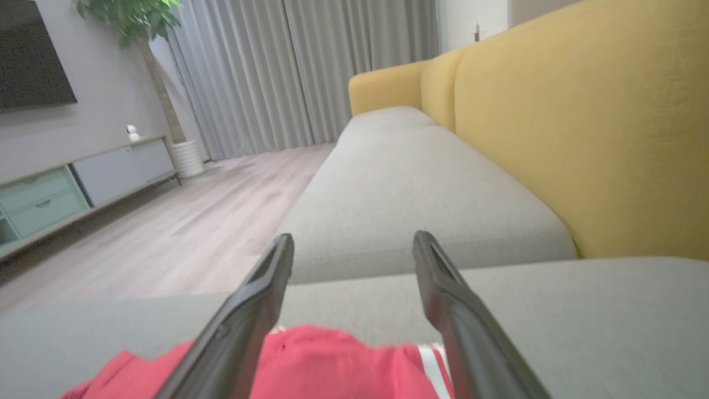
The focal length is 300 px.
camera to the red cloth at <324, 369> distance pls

around 6.0 inches

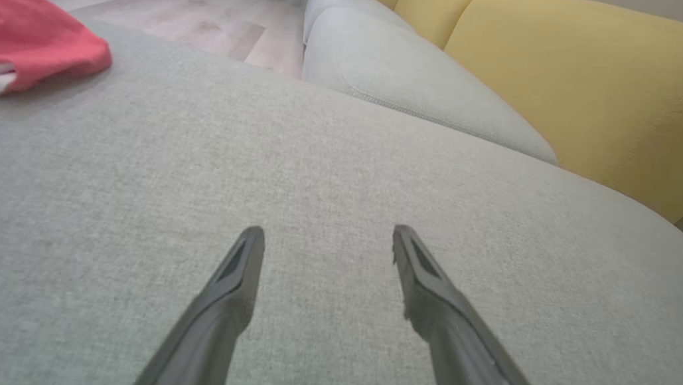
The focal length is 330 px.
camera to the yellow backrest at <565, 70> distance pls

around 34.2 inches

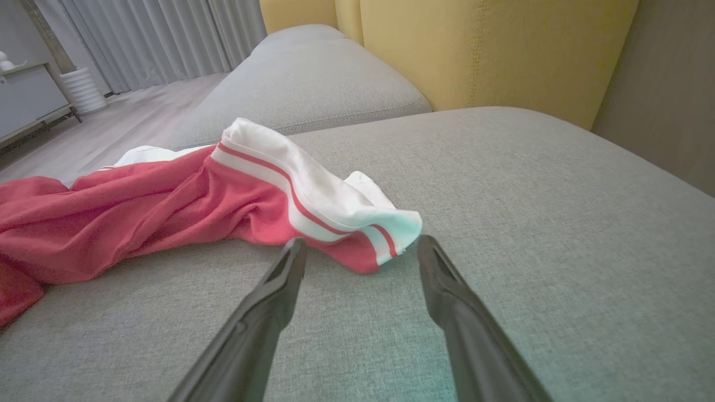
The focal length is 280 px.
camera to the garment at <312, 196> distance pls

around 6.0 inches

